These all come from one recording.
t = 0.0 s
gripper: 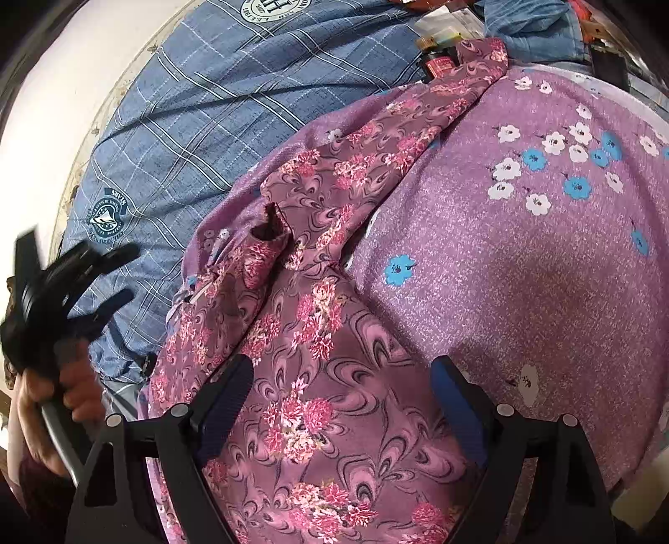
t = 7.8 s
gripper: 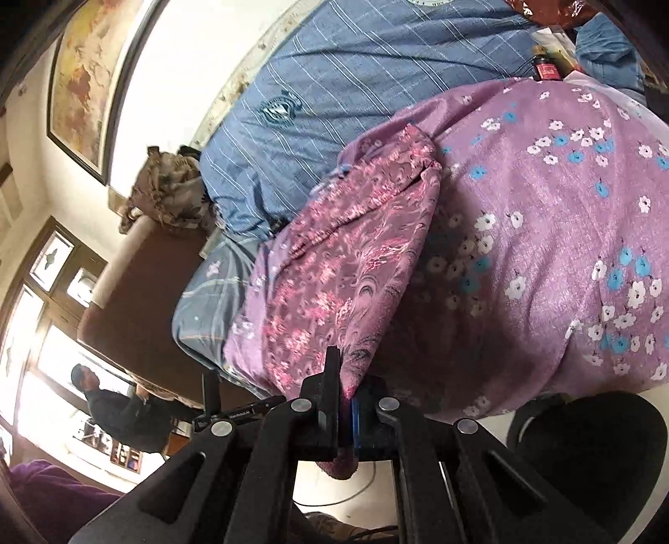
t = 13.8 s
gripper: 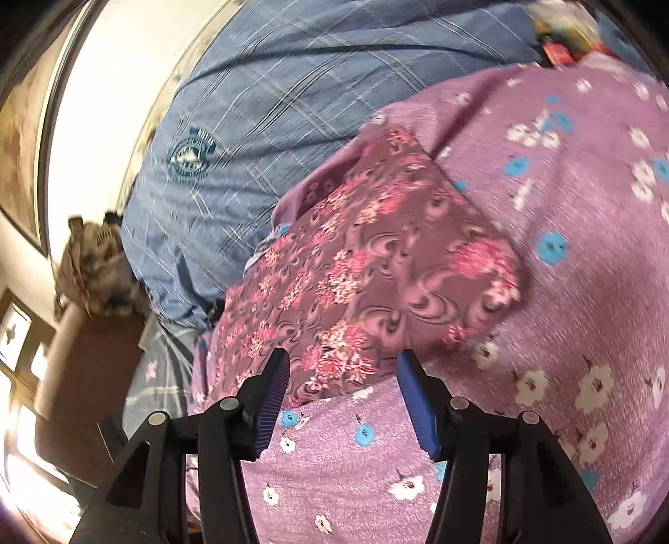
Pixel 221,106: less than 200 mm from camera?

No.

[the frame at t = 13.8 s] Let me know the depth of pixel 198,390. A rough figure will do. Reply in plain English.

Roughly 461 mm from the viewpoint.

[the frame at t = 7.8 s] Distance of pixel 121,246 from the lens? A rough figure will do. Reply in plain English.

Somewhere near 748 mm.

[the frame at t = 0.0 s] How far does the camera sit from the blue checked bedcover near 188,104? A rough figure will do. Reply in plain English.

Close to 292 mm.

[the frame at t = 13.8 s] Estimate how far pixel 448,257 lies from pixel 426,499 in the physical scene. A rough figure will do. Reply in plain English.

~155 mm

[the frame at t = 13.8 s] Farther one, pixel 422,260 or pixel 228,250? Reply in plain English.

pixel 228,250

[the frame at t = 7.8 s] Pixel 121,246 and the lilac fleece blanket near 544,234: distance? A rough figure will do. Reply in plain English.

Around 1211 mm, point to point.

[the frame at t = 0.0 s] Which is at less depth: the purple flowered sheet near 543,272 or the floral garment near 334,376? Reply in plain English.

Should be the purple flowered sheet.

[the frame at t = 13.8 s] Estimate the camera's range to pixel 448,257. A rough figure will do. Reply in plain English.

Approximately 154 mm.

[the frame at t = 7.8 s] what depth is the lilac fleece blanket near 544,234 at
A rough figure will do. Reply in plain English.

About 190 mm.

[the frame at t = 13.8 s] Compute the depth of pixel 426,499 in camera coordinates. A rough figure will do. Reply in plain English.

I'd say 110 mm.

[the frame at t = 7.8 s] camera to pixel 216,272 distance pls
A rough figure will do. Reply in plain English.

Roughly 819 mm from the viewpoint.

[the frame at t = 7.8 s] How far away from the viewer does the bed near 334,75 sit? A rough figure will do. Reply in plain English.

It's roughly 479 mm from the lens.

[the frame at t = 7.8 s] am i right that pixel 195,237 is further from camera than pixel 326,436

Yes.

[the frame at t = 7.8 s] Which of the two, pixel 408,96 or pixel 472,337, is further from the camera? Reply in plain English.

That's pixel 408,96.

